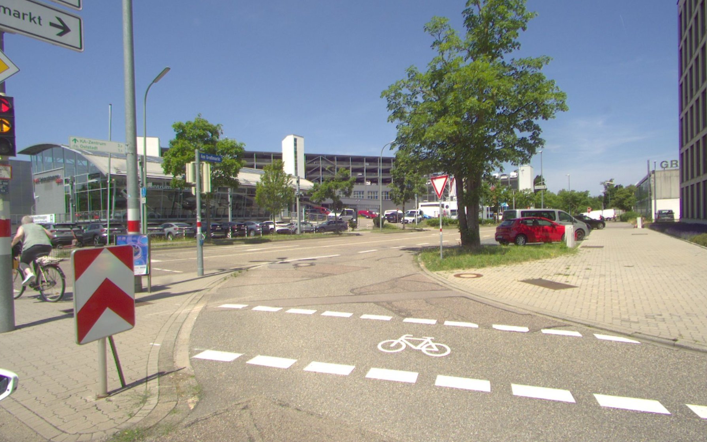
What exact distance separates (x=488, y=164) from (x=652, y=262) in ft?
20.0

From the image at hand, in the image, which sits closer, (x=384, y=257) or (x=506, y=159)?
(x=506, y=159)

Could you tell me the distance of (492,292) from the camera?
838 cm

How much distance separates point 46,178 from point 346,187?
4154cm

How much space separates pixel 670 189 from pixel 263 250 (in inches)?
2470

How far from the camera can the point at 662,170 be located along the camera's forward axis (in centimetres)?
5651

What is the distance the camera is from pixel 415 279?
1034 centimetres

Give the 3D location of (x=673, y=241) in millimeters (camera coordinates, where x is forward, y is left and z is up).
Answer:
(18970, -15930, -977)

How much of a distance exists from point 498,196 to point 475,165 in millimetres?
56711

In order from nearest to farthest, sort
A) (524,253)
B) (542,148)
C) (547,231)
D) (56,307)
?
(56,307)
(524,253)
(542,148)
(547,231)

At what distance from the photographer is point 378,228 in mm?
48108

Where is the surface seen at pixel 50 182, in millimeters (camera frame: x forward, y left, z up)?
(50407, 38849, 4693)

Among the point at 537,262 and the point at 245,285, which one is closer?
the point at 245,285

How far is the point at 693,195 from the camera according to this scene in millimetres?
35899

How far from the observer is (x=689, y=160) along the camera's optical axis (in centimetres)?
3807

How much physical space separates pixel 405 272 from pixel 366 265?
209cm

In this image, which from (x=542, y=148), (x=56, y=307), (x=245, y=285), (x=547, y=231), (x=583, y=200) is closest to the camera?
(x=56, y=307)

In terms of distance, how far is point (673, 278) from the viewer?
895cm

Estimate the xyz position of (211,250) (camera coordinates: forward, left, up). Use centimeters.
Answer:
(2055, 747, -151)

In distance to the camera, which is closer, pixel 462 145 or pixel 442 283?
pixel 442 283

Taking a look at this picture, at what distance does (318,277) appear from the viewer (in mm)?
10748

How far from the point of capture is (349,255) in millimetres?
17612

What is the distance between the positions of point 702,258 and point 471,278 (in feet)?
25.9
